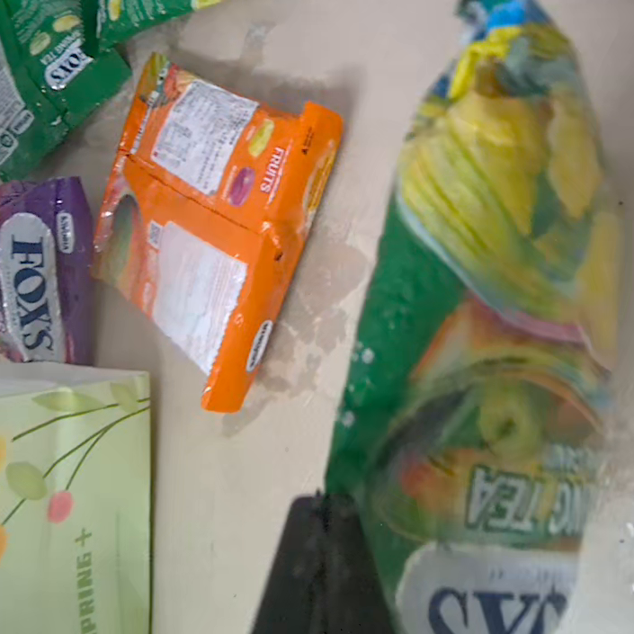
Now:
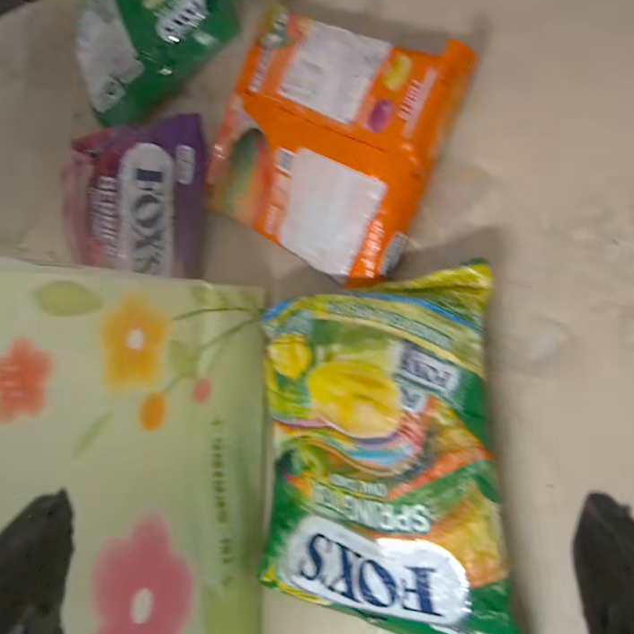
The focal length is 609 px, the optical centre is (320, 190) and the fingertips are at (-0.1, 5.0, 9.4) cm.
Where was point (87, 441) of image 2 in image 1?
out of view
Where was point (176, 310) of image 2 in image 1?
[17, 428]
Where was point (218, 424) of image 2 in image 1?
[85, 539]
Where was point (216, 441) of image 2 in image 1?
[82, 557]
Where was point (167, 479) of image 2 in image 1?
[8, 618]
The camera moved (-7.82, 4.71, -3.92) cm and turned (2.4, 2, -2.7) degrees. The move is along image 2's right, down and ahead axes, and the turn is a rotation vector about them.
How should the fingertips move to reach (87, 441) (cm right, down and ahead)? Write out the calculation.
In image 1: out of view, so can't triangulate
Depth: about 25.0 cm
Right of the camera: about -9.6 cm
Down from the camera: about 9.6 cm
Offset = (right, down, depth) - fingertips = (-9.6, 9.6, 25.0) - (-0.1, 5.0, 9.4) = (-9.5, 4.6, 15.6) cm
Would the fingertips close on that exact spot? no
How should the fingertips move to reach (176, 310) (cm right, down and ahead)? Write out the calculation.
In image 1: (17, 428)
Lens distortion: small
Corrected for the turn = (17, 428) rotated by (-2.4, -2, 2.7) degrees = (-28, 447)
Parallax in x = -28 - 176 = -204 px
Pixels from centre = -28 - 320 = -348 px
Depth = (focal length * move right - pixels from centre * move ahead) / parallax = (609 * (-7.82) - (-348) * (-3.92)) / (-204) = (-4762.38 - 1364.16) / (-204) = -6126.54 / (-204) = 30.0 cm
Right of the camera: about -7.1 cm
Down from the camera: about 5.5 cm
Offset = (right, down, depth) - fingertips = (-7.1, 5.5, 30.0) - (-0.1, 5.0, 9.4) = (-7.0, 0.5, 20.6) cm
Would the fingertips close on that exact spot? no
